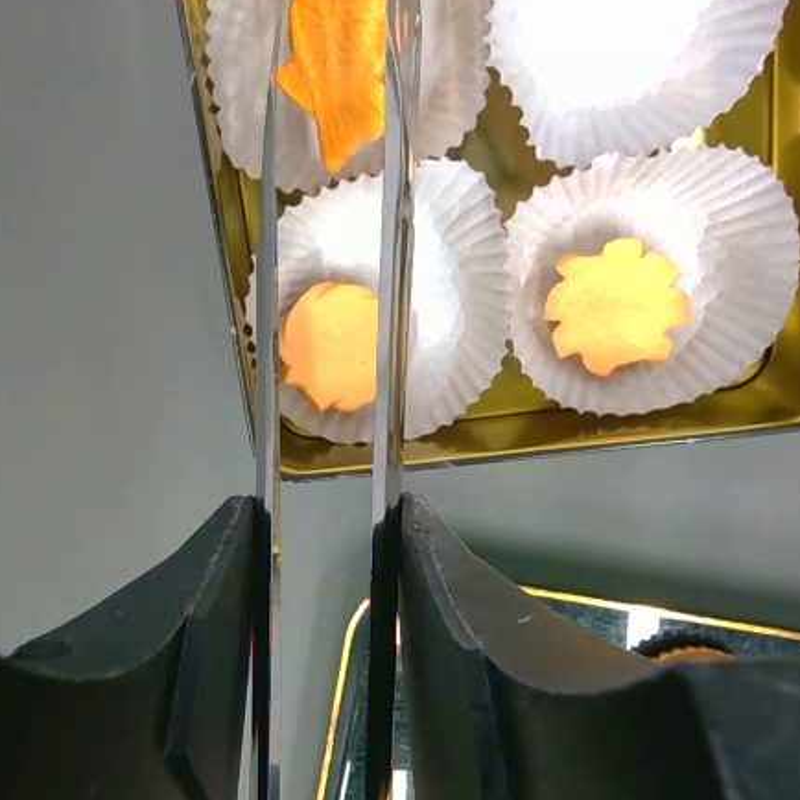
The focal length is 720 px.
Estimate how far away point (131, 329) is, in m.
0.260
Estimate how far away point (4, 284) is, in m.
0.259
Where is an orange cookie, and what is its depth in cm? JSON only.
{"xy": [616, 301], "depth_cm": 22.2}
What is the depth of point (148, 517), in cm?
27.9
